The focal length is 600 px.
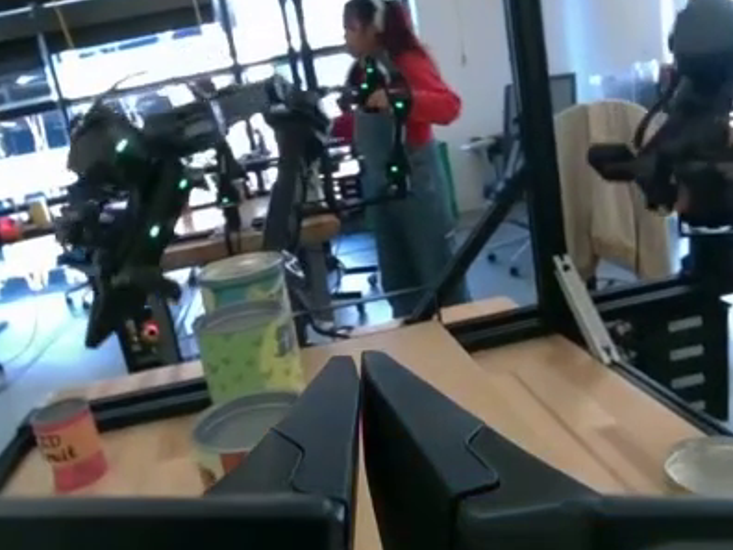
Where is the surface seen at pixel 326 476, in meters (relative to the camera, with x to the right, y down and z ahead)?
(-0.004, 0.021, 0.062)

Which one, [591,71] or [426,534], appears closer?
[426,534]

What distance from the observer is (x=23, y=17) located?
151.96 inches

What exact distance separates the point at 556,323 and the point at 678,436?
0.868ft

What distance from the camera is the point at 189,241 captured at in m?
2.119

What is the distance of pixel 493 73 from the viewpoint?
13.755ft

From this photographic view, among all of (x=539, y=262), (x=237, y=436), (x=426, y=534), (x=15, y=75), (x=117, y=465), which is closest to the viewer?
(x=426, y=534)

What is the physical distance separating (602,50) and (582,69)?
157mm

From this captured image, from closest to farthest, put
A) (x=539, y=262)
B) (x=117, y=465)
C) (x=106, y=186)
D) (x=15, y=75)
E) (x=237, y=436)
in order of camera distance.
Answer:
(x=237, y=436) → (x=106, y=186) → (x=117, y=465) → (x=539, y=262) → (x=15, y=75)

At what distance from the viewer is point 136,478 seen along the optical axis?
2.072ft

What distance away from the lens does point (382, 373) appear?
9.6 centimetres

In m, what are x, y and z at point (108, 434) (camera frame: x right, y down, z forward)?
(-0.334, 0.206, 0.741)

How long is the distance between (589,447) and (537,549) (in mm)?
584

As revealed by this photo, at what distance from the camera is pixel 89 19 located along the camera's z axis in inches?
156.67

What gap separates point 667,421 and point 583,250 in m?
1.980

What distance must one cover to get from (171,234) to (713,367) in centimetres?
75.5

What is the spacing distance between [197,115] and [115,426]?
422 mm

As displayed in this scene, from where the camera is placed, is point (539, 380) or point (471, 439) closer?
point (471, 439)

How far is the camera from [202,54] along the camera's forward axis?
420.1 cm

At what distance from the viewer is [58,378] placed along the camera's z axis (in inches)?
122.19

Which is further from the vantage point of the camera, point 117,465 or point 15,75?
point 15,75

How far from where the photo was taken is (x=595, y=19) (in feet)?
13.015

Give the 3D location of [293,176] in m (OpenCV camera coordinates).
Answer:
(-0.101, -0.134, 0.811)
